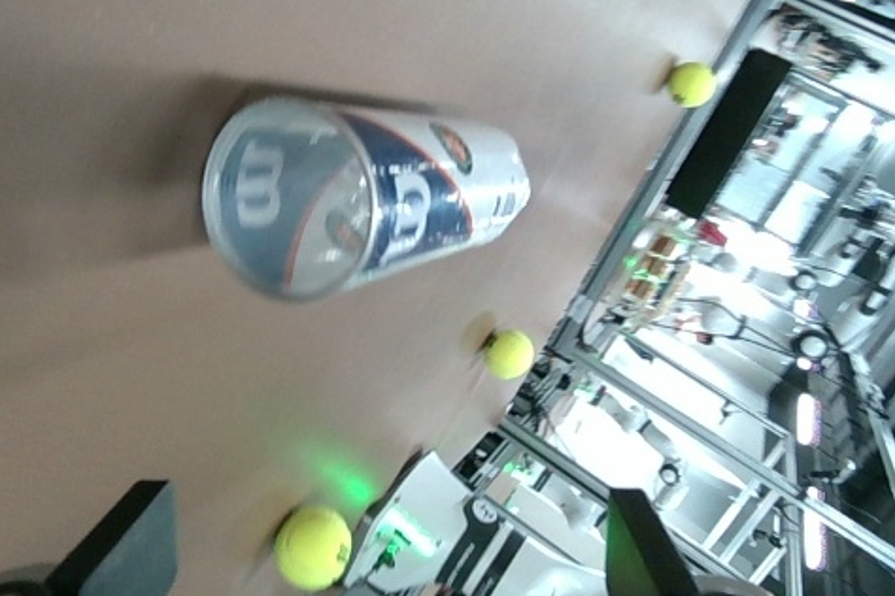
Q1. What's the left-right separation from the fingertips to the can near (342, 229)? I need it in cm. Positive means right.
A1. -2.5

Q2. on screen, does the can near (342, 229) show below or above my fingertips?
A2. above

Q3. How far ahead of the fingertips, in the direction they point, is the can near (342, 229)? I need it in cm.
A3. 11.4

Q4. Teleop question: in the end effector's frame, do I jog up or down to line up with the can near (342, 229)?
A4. up

